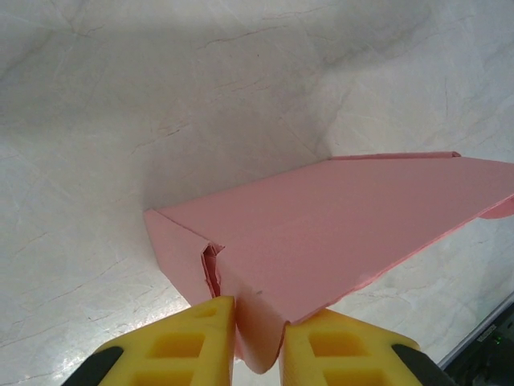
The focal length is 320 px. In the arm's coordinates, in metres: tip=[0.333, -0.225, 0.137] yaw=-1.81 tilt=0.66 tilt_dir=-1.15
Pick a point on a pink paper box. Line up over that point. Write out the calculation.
Pink paper box: pixel (290, 241)
Where the gripper would land: (217, 287)
Gap right in the image ~ 0.017 m
Gap up in the image ~ 0.018 m
Image right, in the arm's axes = (cos(yaw), sin(yaw)) = (cos(-1.81), sin(-1.81)) = (-0.237, -0.972)
Image up, in the arm's axes = (-sin(yaw), cos(yaw)) = (0.972, -0.237)
Move = gap right * image right + gap up * image up = 0.017 * (-0.237, -0.972) + 0.018 * (0.972, -0.237) = (0.013, -0.021) m
Target = tip + move = (0.333, -0.225) + (0.013, -0.021) = (0.346, -0.246) m
Distance to move = sqrt(0.013**2 + (-0.021)**2) = 0.025 m
Already lined up (within 0.02 m)? 0.025 >= 0.02, so no
